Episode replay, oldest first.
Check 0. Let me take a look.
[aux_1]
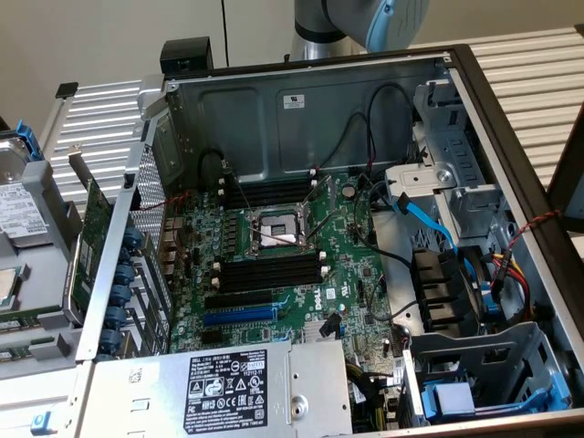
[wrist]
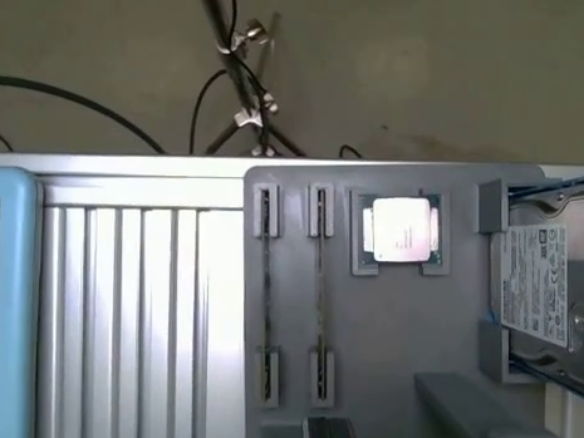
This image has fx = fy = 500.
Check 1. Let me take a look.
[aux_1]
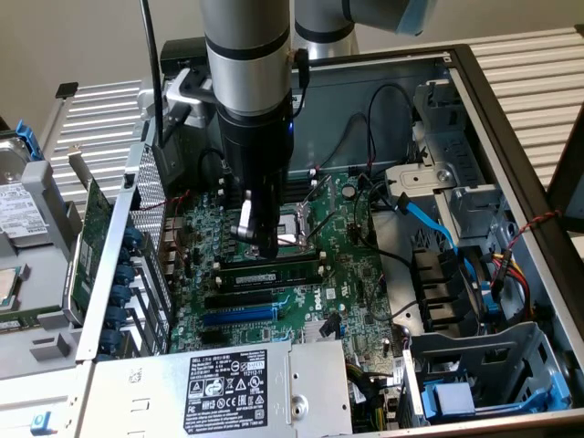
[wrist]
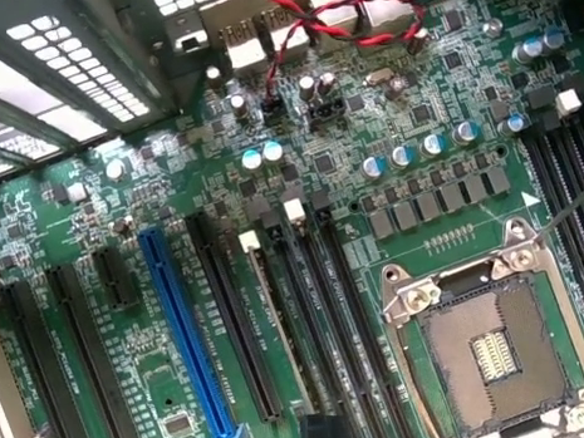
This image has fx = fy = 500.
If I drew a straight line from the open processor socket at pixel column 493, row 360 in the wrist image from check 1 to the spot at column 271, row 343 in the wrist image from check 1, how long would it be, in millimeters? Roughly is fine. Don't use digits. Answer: ninety-four millimetres
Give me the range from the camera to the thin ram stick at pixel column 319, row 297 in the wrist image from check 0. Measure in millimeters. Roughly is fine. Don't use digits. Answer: three hundred thirty-five millimetres
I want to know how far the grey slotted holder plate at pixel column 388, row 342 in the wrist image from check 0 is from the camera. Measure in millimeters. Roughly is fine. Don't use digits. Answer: three hundred thirty-five millimetres
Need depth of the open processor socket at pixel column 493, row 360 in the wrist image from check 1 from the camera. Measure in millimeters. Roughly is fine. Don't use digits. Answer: two hundred five millimetres
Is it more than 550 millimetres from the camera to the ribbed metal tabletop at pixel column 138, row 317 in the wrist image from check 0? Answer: no
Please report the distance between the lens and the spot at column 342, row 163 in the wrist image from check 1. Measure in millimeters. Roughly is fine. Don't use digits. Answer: two hundred eleven millimetres
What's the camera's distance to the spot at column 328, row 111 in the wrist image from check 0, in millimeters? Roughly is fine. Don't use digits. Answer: one thousand one hundred ninety-seven millimetres
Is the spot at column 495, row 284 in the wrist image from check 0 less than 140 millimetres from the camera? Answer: no
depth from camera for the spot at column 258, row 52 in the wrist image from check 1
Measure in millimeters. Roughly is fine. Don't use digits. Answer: one hundred ninety-seven millimetres
